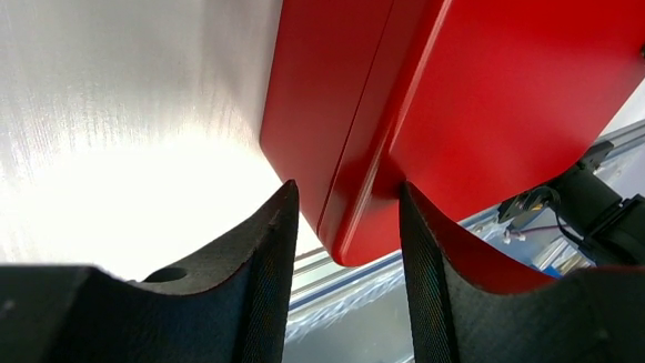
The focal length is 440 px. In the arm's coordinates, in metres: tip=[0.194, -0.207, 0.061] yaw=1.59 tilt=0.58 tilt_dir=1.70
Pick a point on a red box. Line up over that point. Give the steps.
Red box: pixel (472, 11)
Where the gripper would land: (346, 189)
Gap right in the image: about 0.028 m
Gap up in the image: about 0.066 m
Image right, in the arm's axes = (cos(yaw), sin(yaw)) = (cos(1.59), sin(1.59)) = (-0.019, 1.000)
Image up, in the arm's axes = (-sin(yaw), cos(yaw)) = (-1.000, -0.019)
Move = gap right * image right + gap up * image up = 0.028 * (-0.019, 1.000) + 0.066 * (-1.000, -0.019) = (-0.067, 0.027) m
New position = tip + move = (0.194, -0.207) + (-0.067, 0.027) = (0.127, -0.180) m
Length of the move = sqrt((-0.067)^2 + 0.027^2) = 0.072 m
Already lined up (within 0.02 m)? 0.072 >= 0.02, so no
